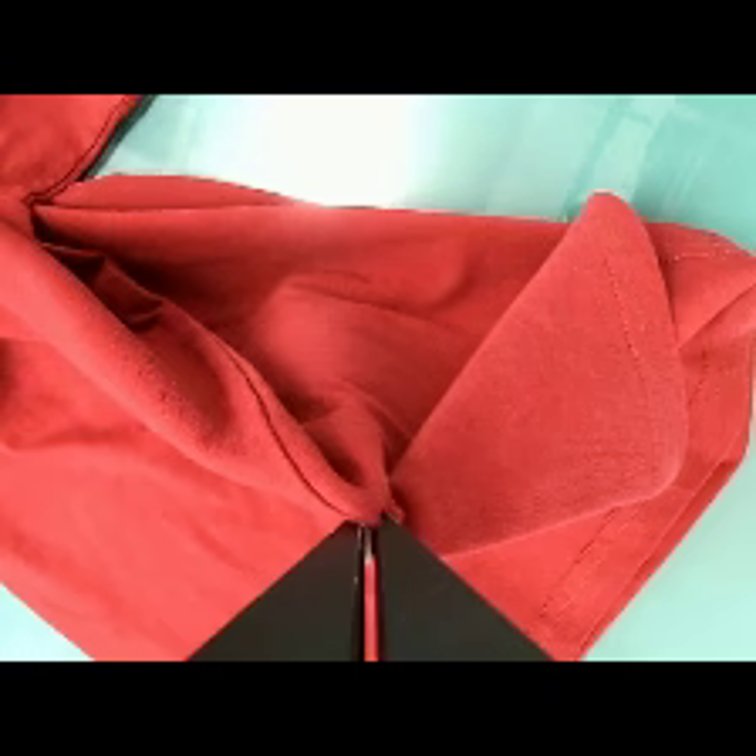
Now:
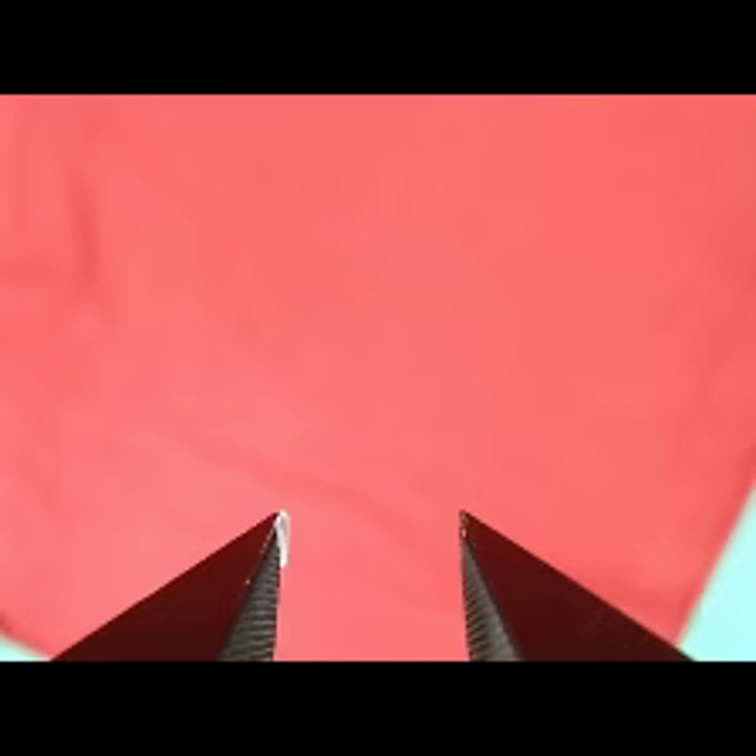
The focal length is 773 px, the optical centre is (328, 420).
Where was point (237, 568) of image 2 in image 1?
on the gripper
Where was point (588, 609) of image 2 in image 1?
on the gripper
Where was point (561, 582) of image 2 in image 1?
on the gripper
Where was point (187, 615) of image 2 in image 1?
on the gripper
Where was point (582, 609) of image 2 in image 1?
on the gripper
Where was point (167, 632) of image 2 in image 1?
on the gripper
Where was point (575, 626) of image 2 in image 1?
on the gripper
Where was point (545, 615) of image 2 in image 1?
on the gripper
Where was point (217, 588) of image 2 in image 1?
on the gripper
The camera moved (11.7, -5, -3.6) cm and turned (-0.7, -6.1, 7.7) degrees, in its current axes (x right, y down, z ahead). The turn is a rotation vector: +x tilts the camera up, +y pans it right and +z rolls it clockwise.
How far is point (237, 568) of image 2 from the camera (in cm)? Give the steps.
In image 1: it moves with the camera, so can't triangulate
Depth by eye: about 13.5 cm
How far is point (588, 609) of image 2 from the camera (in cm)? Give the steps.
In image 1: it moves with the camera, so can't triangulate
Depth by eye: about 11.8 cm
